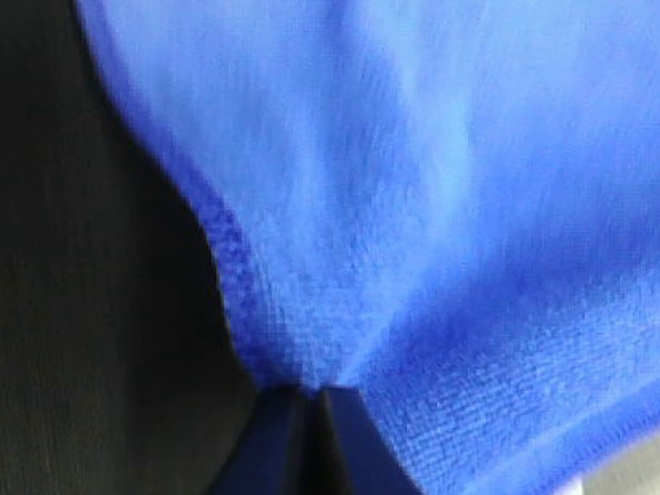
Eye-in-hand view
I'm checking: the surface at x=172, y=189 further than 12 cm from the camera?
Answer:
Yes.
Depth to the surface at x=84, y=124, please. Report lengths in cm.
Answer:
17.3 cm, roughly.
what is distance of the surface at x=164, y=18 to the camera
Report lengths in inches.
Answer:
That's 6.8 in.
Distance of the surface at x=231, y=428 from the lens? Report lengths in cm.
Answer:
The depth is 20.5 cm.
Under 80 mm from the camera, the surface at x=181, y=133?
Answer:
No.
